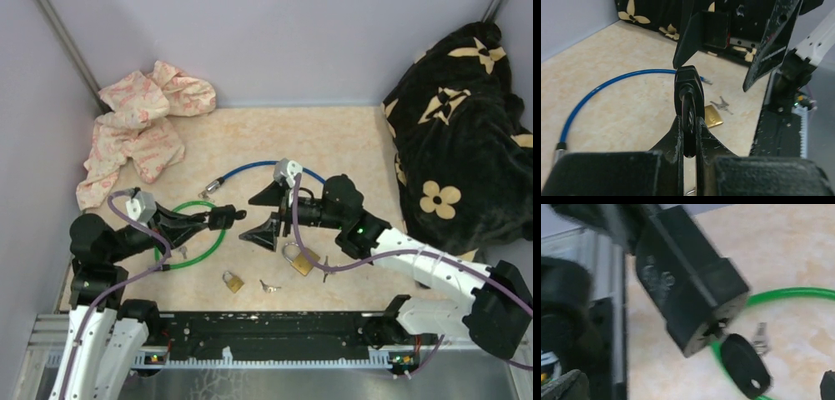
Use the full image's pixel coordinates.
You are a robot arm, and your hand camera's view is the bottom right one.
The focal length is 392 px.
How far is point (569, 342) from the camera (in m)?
0.435
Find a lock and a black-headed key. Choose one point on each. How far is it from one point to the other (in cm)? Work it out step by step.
Lock: pixel (688, 287), depth ≈ 14.8 cm
Black-headed key: pixel (746, 364), depth ≈ 16.0 cm
Difference in the image plane ≈ 3.8 cm
Depth difference = 16.0 - 14.8 = 1.2 cm
Total distance = √(difference in the image plane² + depth difference²) = √(3.8² + 1.2²) = 4.0 cm
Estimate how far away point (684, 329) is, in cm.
15.8
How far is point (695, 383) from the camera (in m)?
0.466
